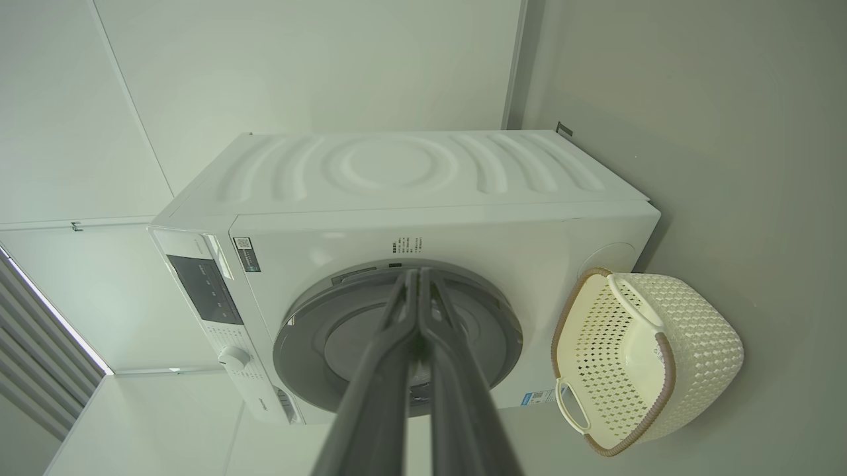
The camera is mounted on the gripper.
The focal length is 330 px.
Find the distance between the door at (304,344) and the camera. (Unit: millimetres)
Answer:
569
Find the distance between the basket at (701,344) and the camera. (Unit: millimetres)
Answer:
399
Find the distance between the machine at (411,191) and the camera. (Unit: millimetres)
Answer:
545
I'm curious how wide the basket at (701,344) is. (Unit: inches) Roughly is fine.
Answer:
12
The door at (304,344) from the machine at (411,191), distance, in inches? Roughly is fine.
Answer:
13
